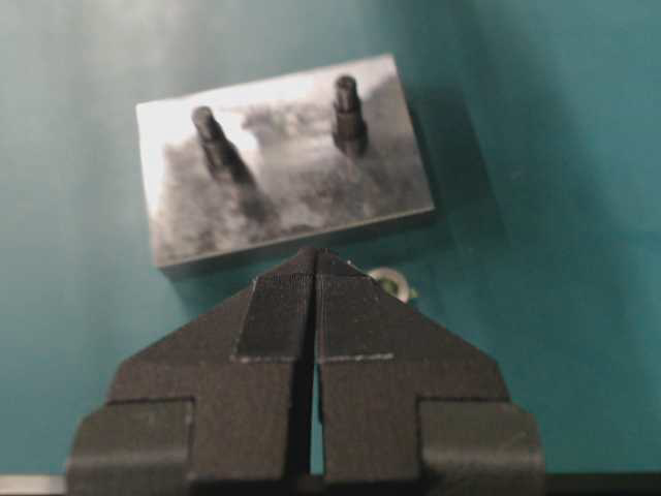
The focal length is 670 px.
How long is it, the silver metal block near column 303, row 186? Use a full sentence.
The real-world length of the silver metal block near column 303, row 186 comes to approximately 145 mm.
